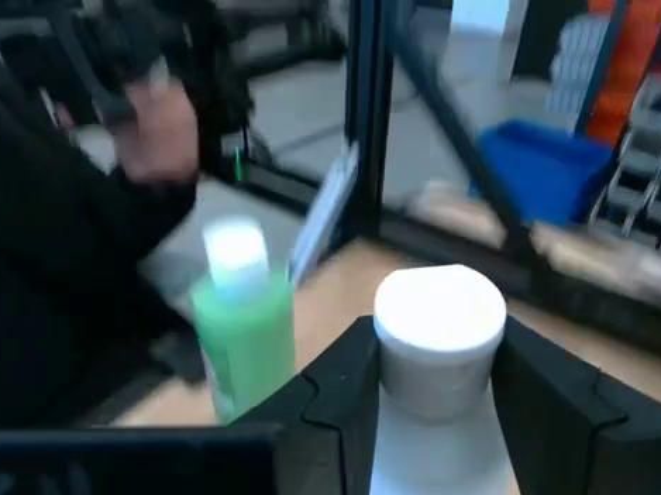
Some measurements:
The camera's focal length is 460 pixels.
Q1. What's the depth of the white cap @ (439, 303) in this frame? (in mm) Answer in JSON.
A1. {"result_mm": 93}

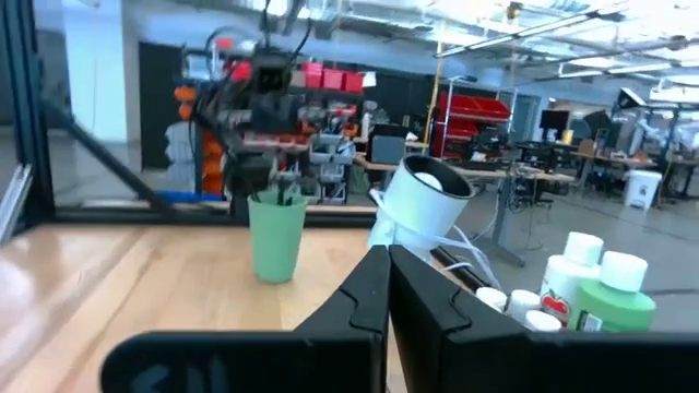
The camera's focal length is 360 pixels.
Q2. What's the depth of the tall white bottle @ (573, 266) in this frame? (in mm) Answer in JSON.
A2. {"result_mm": 315}

